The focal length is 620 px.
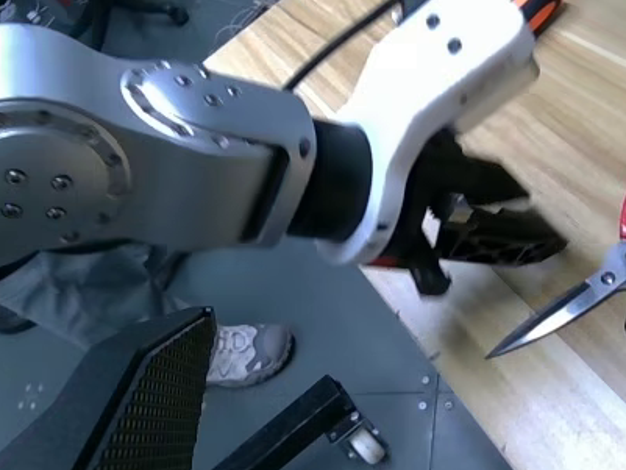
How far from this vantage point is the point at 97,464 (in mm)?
63

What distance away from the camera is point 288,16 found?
0.556 metres

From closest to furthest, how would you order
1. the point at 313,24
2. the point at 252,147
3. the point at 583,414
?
the point at 252,147, the point at 583,414, the point at 313,24

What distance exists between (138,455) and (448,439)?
1024mm

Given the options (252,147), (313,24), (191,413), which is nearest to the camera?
(191,413)

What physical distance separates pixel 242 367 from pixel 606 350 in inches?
41.50

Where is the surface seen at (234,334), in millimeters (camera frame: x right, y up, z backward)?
(-160, -209, -1287)

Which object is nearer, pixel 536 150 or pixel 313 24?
pixel 536 150

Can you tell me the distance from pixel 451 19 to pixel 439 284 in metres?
0.106

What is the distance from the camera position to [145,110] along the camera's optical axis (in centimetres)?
18.5

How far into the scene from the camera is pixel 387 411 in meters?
1.096

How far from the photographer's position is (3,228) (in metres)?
0.188

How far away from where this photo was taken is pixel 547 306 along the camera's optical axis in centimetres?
27.9

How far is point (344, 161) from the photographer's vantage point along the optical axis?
22.3 centimetres

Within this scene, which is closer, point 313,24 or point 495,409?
point 495,409

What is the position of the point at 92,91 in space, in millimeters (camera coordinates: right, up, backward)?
(-61, 40, -177)

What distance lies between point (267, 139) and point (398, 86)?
0.054 m

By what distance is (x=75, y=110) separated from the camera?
0.558ft

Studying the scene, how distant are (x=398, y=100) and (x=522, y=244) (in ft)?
0.307

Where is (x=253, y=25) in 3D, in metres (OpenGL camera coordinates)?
(-0.053, 0.190, -0.577)

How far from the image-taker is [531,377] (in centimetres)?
26.8

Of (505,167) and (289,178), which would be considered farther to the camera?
(505,167)

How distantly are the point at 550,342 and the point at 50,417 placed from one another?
247mm
